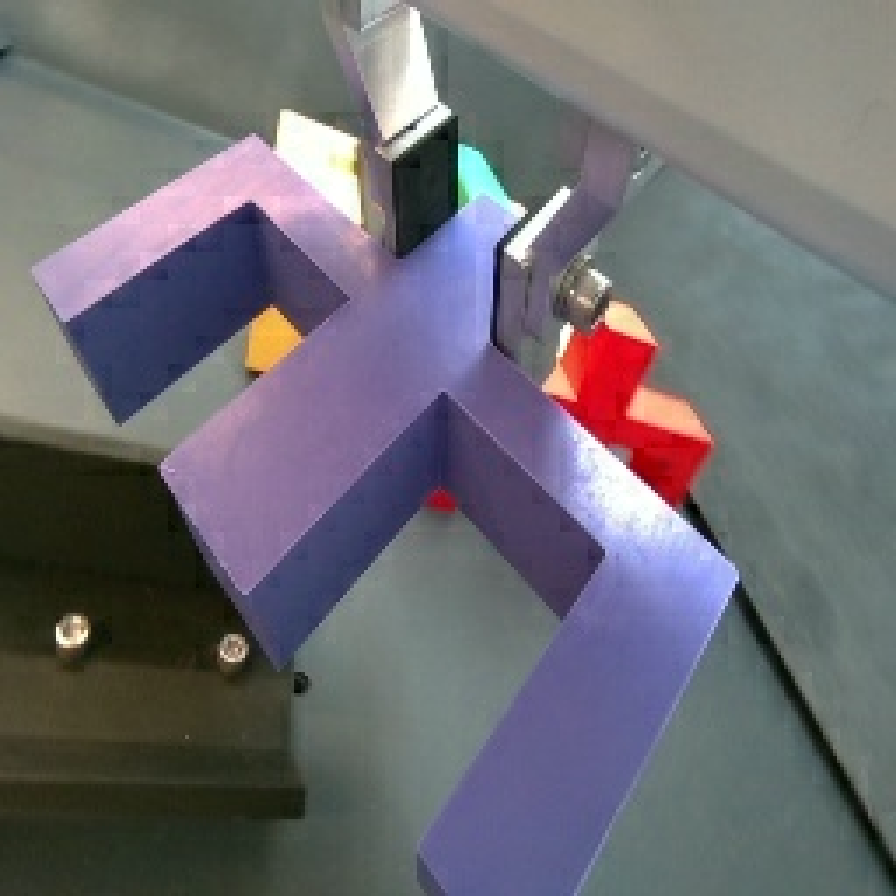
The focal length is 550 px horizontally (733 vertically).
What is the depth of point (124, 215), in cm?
14.8
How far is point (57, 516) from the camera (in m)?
0.184
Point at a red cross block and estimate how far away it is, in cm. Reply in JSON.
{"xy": [600, 379], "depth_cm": 27.5}
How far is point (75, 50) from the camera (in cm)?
46.7
